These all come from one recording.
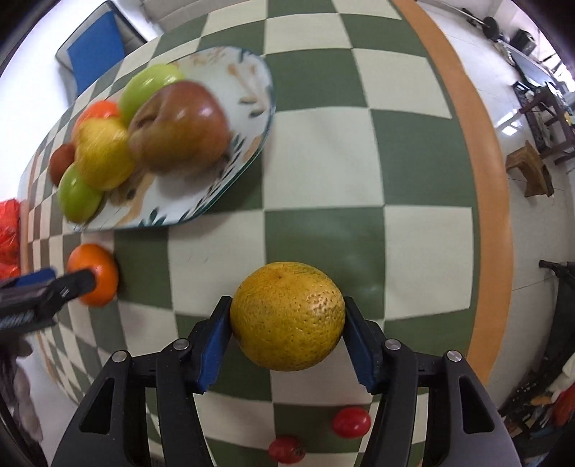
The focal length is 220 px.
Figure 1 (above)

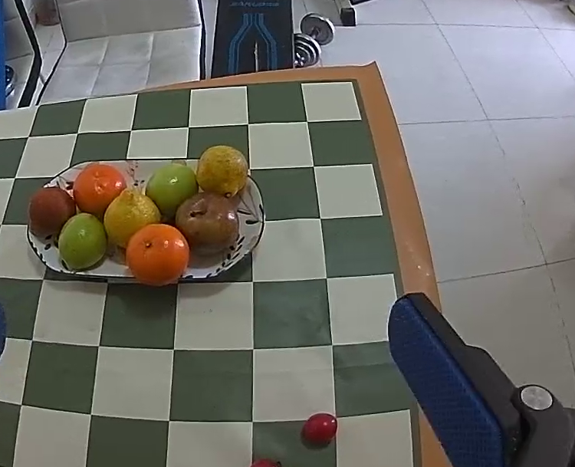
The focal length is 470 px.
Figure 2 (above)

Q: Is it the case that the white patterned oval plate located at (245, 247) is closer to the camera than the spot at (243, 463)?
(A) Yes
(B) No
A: (B)
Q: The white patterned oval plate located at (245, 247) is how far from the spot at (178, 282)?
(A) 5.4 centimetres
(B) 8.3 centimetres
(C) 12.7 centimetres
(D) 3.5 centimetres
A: (B)
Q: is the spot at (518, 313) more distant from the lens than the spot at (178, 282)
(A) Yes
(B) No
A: (A)
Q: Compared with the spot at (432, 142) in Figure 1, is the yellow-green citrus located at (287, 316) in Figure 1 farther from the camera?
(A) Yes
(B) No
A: (B)
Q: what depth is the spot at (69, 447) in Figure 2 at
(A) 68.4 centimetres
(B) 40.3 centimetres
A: (B)
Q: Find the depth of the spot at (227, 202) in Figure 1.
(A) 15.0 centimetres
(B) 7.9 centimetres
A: (A)
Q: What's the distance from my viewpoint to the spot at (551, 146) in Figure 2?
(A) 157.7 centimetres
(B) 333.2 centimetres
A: (A)
